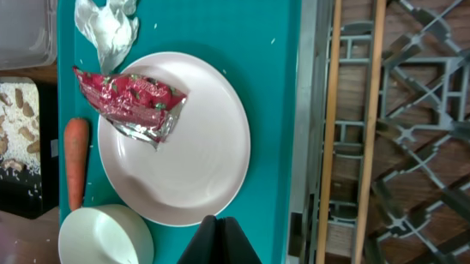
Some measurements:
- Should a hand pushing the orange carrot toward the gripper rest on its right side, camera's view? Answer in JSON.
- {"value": "no"}
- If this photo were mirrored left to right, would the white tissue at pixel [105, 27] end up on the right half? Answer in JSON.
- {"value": "yes"}
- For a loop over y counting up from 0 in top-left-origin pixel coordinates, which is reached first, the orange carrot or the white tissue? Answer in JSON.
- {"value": "the white tissue"}
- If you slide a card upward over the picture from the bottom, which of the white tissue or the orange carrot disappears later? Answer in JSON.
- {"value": "the white tissue"}
